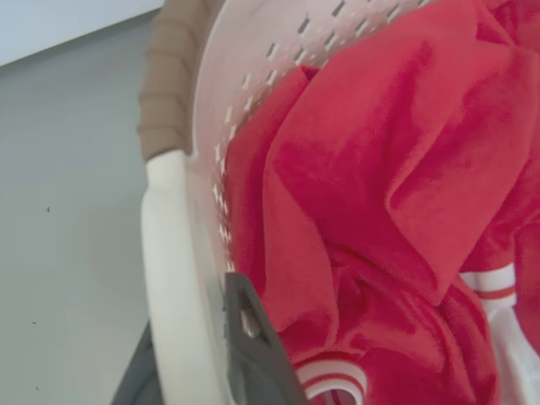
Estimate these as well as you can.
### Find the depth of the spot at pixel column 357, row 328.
Approximately 146mm.

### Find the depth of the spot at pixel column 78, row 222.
Approximately 219mm.

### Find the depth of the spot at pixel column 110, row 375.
Approximately 208mm.

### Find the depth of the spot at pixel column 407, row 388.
Approximately 146mm.

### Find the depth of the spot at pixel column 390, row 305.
Approximately 150mm.

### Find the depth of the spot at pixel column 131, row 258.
Approximately 219mm.

